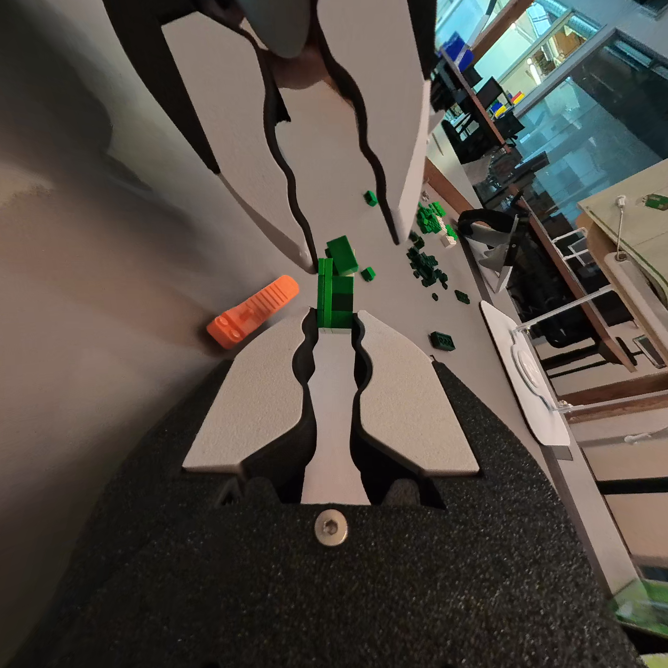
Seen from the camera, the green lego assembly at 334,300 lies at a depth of 0.126 m.
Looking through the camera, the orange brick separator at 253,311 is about 0.151 m away.
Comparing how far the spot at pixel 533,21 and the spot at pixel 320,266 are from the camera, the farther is the spot at pixel 533,21.
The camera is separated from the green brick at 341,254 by 0.128 m.
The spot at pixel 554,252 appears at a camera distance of 1.557 m.
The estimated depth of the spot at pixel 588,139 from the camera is 3.798 m.
